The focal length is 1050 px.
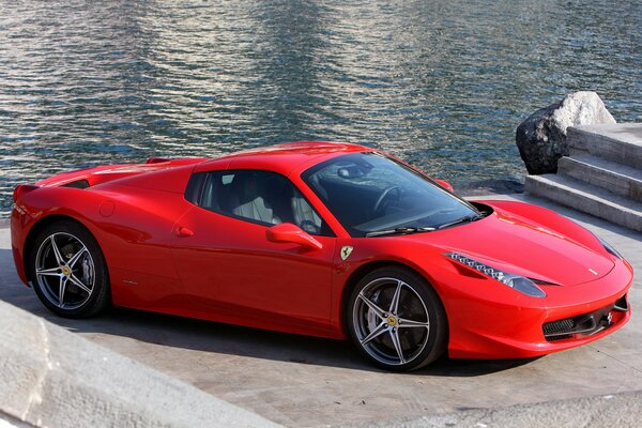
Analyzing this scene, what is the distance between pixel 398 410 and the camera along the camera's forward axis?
537cm

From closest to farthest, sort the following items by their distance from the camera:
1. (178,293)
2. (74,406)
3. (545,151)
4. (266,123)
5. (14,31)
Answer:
(74,406), (178,293), (545,151), (266,123), (14,31)

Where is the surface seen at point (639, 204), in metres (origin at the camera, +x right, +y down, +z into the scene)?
(3.31, -0.09, 10.88)

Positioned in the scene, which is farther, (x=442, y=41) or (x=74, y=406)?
(x=442, y=41)

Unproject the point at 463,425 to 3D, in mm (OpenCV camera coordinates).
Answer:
(677, 1002, 4965)

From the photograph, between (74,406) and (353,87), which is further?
(353,87)

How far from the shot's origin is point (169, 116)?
79.4ft

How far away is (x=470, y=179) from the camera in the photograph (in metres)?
17.6

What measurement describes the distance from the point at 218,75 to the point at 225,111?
5516mm

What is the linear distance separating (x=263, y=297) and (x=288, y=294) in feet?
0.63

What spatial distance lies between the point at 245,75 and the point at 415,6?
24935mm

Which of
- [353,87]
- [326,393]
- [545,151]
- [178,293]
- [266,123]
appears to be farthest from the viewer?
[353,87]

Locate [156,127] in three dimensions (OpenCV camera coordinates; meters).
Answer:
(-3.60, -1.89, 22.94)

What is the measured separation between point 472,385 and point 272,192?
1.80 metres

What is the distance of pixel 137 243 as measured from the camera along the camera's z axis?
693 cm

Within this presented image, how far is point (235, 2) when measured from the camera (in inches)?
2061

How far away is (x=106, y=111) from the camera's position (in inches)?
966

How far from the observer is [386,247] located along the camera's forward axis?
6.07m

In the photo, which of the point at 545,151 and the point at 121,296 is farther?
the point at 545,151

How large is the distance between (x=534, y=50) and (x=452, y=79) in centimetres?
736

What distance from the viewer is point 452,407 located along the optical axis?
17.8 feet

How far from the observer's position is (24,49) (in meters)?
33.5

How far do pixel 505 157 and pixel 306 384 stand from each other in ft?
47.3
